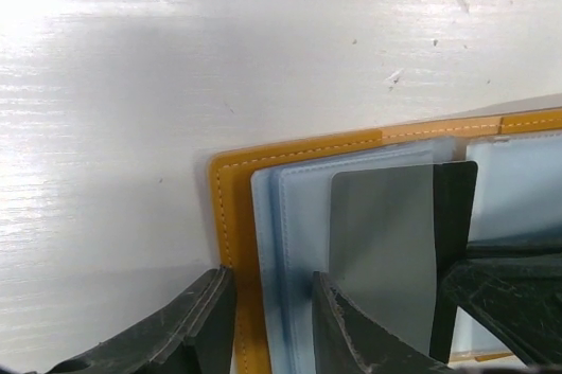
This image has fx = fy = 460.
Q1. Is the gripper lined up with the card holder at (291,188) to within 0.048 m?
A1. yep

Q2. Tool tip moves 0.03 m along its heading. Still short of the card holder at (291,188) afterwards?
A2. nope

